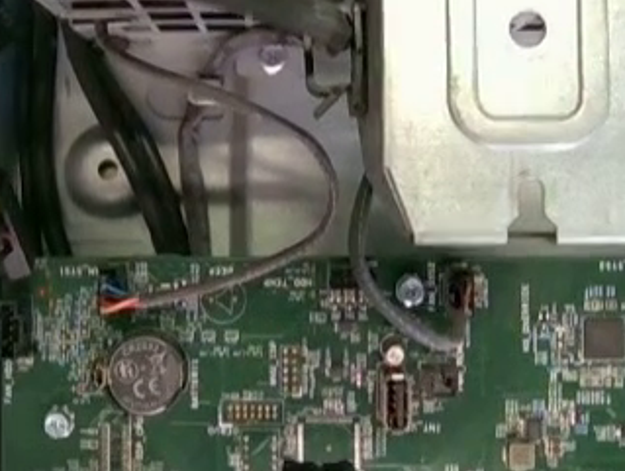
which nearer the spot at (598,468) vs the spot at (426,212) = the spot at (426,212)
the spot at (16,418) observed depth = 210 mm
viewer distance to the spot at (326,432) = 213 mm
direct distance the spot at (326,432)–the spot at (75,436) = 67 mm
